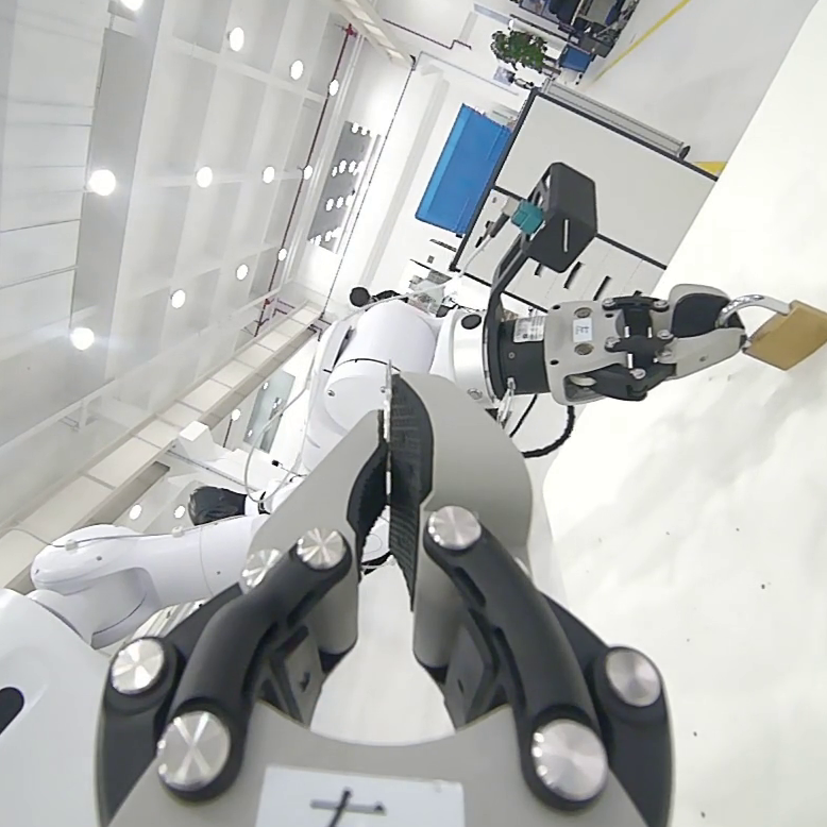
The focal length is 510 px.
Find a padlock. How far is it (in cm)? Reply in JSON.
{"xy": [796, 330], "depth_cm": 30.0}
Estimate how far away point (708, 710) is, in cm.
27.2
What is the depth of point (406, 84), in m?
5.888
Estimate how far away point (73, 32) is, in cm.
298.2
